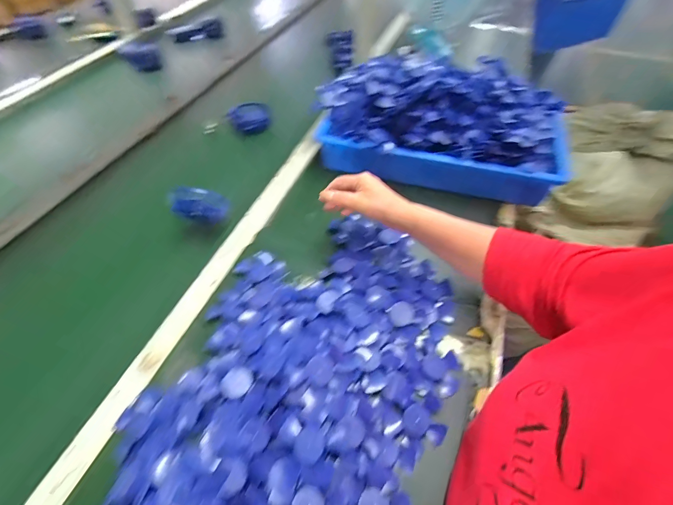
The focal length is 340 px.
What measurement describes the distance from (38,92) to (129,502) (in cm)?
95.3

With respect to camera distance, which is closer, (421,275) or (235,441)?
(235,441)

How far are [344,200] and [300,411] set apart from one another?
0.27 meters

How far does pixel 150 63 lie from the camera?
966mm

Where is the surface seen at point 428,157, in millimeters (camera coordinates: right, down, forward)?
(156, -162, 579)

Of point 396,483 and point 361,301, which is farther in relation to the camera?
point 361,301

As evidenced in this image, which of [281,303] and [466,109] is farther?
[466,109]

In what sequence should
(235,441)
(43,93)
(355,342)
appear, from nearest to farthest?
1. (235,441)
2. (355,342)
3. (43,93)

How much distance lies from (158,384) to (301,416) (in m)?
0.18

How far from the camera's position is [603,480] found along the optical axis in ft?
0.66

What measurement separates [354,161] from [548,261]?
0.37 metres

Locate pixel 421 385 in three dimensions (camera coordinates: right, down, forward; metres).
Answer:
(0.102, 0.161, 0.412)

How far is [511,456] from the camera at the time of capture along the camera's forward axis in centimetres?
26.0

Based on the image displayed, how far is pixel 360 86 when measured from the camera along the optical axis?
0.62 meters

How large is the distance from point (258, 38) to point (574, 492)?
1.25 m

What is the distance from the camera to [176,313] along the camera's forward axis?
0.47m

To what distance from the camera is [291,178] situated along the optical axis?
0.64 meters

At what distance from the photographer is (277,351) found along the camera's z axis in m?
0.40

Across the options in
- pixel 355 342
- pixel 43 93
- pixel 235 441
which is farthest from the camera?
pixel 43 93

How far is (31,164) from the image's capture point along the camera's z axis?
79.4cm

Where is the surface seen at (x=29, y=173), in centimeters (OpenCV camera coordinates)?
(-69.6, -17.9, 77.3)

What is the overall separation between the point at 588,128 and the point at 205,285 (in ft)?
4.03

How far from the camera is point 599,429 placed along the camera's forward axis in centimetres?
21.7
